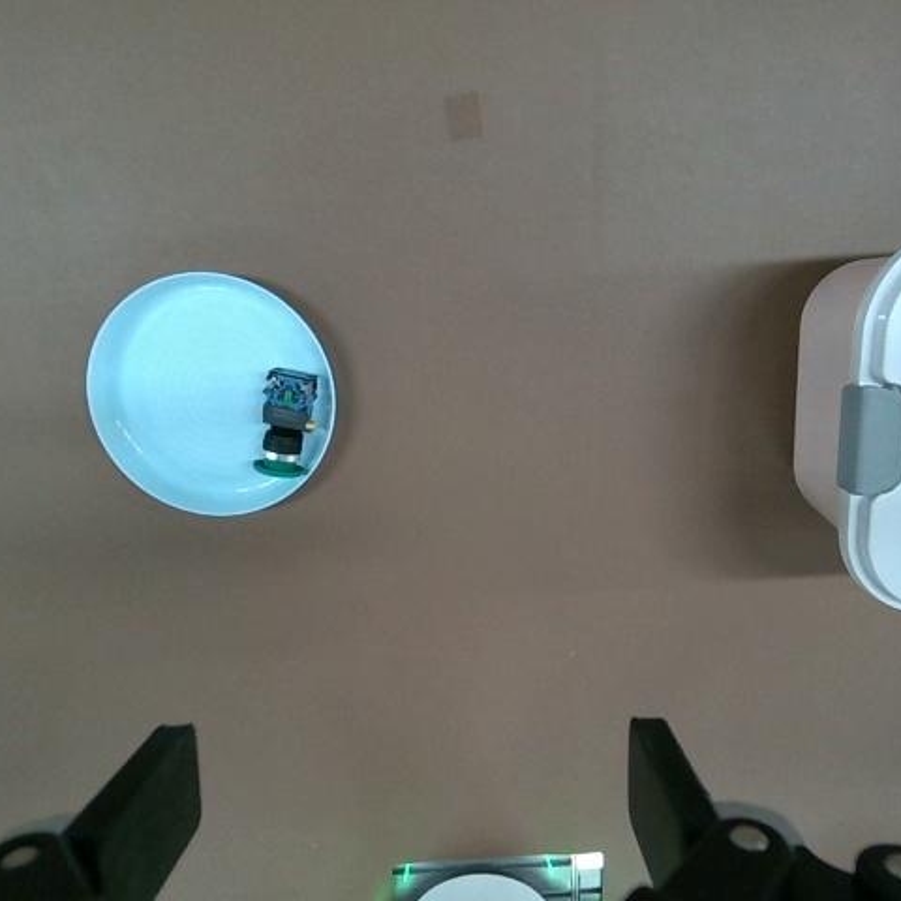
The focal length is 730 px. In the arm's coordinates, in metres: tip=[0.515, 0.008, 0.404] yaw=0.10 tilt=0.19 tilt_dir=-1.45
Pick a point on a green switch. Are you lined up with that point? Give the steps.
Green switch: at (288, 419)
Where the gripper would land: (448, 391)
Gap right in the picture ≈ -0.117 m
Gap up in the picture ≈ -0.012 m
Picture right, in the arm's axes = (cos(yaw), sin(yaw)) = (cos(0.10), sin(0.10)) = (0.995, 0.100)
Picture up, in the arm's axes = (-sin(yaw), cos(yaw)) = (-0.100, 0.995)
Move = gap right · picture right + gap up · picture up = -0.117 · (0.995, 0.100) + (-0.012) · (-0.100, 0.995) = (-0.115, -0.024) m
New position = tip + move = (0.515, 0.008) + (-0.115, -0.024) = (0.400, -0.016) m
Length of the move = √((-0.115)² + (-0.024)²) = 0.117 m
Lined up (within 0.02 m)? 0.117 ≥ 0.02, so no
